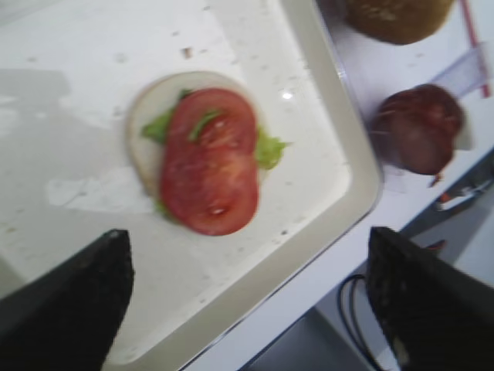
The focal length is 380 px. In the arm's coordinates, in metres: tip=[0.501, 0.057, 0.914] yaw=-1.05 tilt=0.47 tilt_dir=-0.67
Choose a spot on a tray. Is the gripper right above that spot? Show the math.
Tray: at (78, 59)
Where the gripper would land: (168, 182)
Offset right in the picture ≈ -0.040 m
Offset up in the picture ≈ 0.068 m
Picture right, in the arm's axes = (cos(yaw), sin(yaw)) = (cos(-1.05), sin(-1.05)) = (0.498, -0.867)
Picture up, in the arm's axes = (-sin(yaw), cos(yaw)) = (0.867, 0.498)
Move = offset right · picture right + offset up · picture up = -0.040 · (0.498, -0.867) + 0.068 · (0.867, 0.498) = (0.039, 0.069) m
New position = tip + move = (0.501, 0.057) + (0.039, 0.069) = (0.540, 0.126) m
Length of the move = √(0.039² + 0.069²) = 0.079 m
Lined up (within 0.02 m)? 0.079 ≥ 0.02, so no
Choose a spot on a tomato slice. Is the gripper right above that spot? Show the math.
Tomato slice: at (208, 187)
Where the gripper would land: (168, 182)
Offset right in the picture ≈ 0.023 m
Offset up in the picture ≈ -0.005 m
Picture right, in the arm's axes = (cos(yaw), sin(yaw)) = (cos(-1.05), sin(-1.05)) = (0.498, -0.867)
Picture up, in the arm's axes = (-sin(yaw), cos(yaw)) = (0.867, 0.498)
Move = offset right · picture right + offset up · picture up = 0.023 · (0.498, -0.867) + (-0.005) · (0.867, 0.498) = (0.007, -0.022) m
New position = tip + move = (0.501, 0.057) + (0.007, -0.022) = (0.508, 0.035) m
Length of the move = √(0.007² + (-0.022)²) = 0.023 m
Lined up (within 0.02 m)? 0.023 ≥ 0.02, so no
